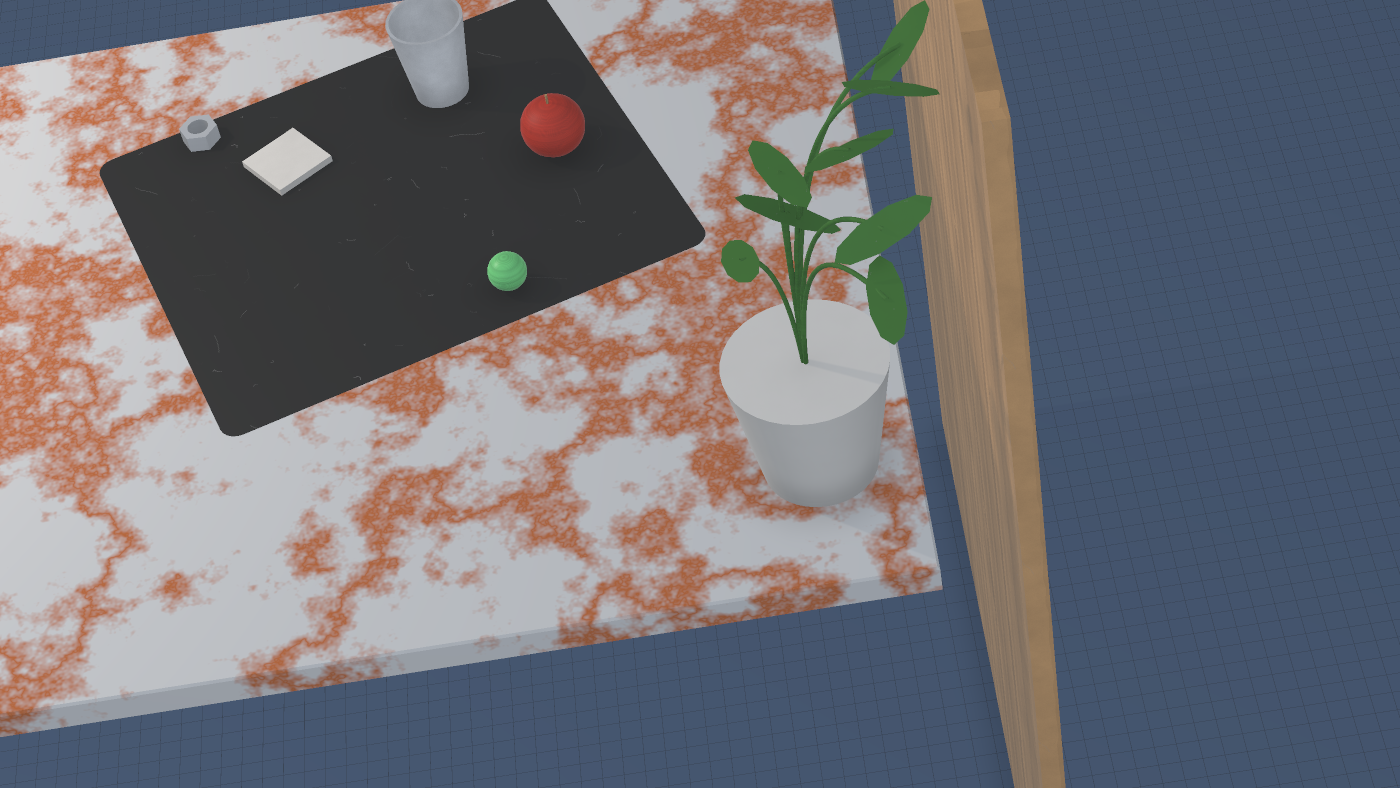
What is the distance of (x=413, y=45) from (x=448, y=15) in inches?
2.73

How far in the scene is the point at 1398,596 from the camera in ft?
10.767

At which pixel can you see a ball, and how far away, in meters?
[507,271], 2.675 meters

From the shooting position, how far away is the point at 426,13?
2.873 m

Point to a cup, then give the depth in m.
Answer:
(431,49), 2.819 m

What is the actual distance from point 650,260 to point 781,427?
36.9 cm

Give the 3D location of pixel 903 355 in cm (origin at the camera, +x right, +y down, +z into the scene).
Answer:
(24.6, -4.6, 362.7)

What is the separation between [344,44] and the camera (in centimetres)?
297.0

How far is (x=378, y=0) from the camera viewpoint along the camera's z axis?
4.229 meters

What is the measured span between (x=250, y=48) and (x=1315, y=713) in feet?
4.302

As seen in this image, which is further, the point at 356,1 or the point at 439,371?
the point at 356,1

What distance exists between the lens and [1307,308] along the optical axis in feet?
11.774

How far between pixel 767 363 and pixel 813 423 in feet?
0.257

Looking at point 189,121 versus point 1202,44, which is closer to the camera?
point 189,121

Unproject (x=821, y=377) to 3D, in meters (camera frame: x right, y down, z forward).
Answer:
(0.097, -0.013, 2.406)

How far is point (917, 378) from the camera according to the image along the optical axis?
359.8cm

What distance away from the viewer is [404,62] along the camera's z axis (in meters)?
2.846

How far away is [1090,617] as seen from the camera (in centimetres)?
332.0

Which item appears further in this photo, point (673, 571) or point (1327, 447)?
point (1327, 447)
